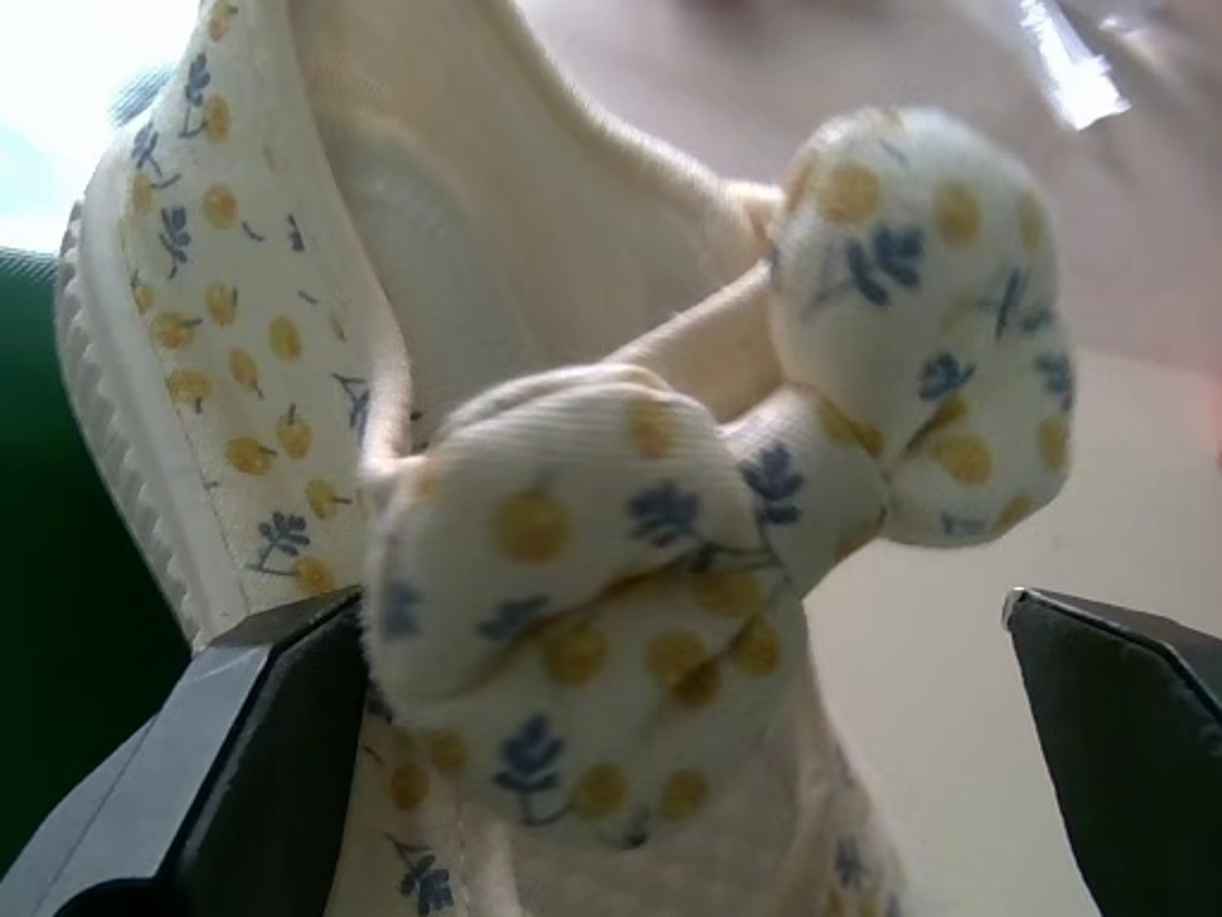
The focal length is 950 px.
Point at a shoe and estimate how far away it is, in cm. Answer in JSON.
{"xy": [411, 321], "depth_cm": 10.7}
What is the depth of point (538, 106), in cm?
11.1
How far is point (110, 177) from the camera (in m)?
0.114
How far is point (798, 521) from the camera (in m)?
0.076
